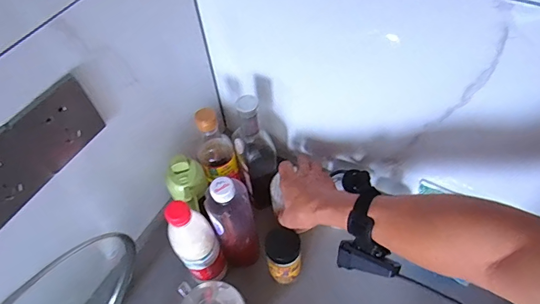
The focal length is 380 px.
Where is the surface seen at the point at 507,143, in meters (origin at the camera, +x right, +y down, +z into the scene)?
(0.304, -0.011, 0.492)

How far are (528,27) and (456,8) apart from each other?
2.72 inches

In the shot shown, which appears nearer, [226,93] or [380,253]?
[380,253]

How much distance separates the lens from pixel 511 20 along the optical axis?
377 mm

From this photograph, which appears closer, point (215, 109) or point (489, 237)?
point (489, 237)

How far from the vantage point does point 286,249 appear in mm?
605

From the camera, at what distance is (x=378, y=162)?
650mm

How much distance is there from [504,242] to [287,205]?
296 mm

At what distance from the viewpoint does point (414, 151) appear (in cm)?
58.9

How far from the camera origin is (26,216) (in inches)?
22.58

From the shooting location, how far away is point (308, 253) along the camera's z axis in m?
0.69

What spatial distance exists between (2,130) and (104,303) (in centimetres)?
33.7

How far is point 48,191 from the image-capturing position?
0.60m

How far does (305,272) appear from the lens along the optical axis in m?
0.69

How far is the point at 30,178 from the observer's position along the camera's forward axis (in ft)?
1.43

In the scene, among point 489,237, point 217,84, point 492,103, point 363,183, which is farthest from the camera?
point 217,84

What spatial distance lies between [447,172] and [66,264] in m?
0.57

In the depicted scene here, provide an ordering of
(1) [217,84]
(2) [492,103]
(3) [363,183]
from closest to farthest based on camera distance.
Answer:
(2) [492,103]
(3) [363,183]
(1) [217,84]

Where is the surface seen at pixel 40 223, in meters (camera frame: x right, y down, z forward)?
(-0.349, 0.108, 0.585)

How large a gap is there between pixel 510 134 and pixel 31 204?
67.4 cm

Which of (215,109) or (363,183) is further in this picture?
(215,109)

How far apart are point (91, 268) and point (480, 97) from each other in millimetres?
561

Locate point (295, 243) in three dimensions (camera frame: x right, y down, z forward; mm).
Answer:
(40, 145, 607)
